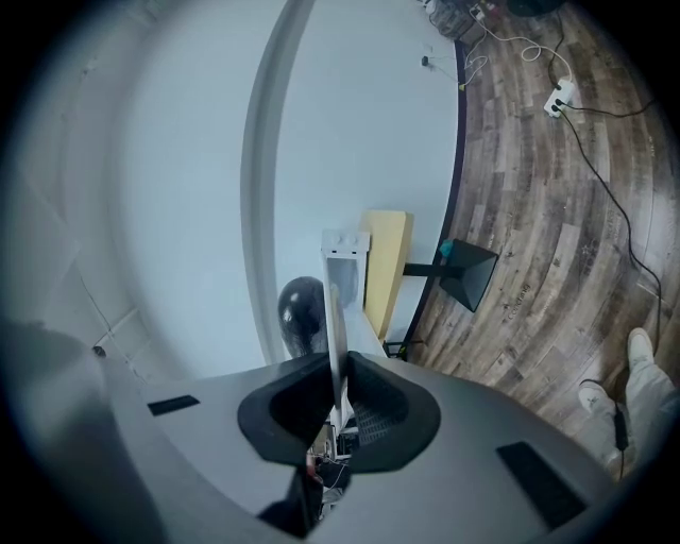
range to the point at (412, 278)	132.1 cm
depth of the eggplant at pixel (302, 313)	11.1 cm
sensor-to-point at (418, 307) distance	144.9 cm
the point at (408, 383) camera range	6.4 cm
